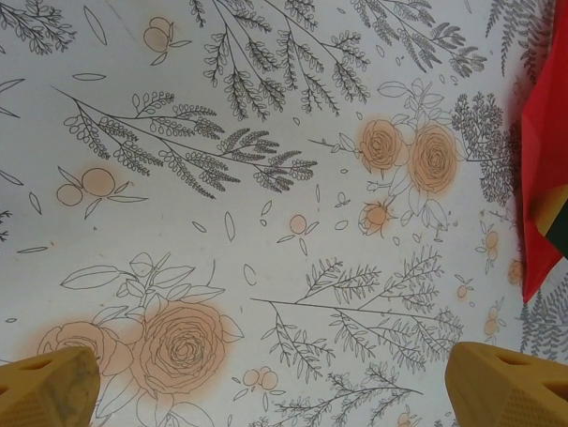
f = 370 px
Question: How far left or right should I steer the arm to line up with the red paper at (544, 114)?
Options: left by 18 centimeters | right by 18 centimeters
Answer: right by 18 centimeters

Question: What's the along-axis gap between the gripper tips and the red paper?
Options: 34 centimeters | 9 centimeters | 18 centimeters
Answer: 18 centimeters

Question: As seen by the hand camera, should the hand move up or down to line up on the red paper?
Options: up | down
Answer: up

